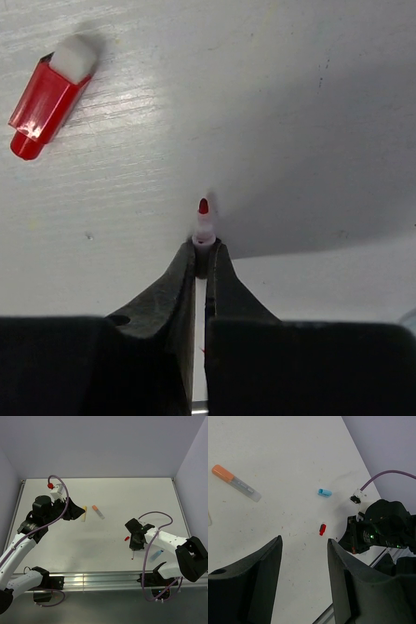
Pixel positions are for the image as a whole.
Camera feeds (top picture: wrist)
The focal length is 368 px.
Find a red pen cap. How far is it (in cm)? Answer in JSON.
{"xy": [50, 95], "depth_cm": 10.0}
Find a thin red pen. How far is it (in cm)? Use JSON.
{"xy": [204, 220], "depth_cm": 13.7}
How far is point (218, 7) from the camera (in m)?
0.097
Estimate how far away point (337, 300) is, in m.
0.164
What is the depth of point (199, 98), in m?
0.112
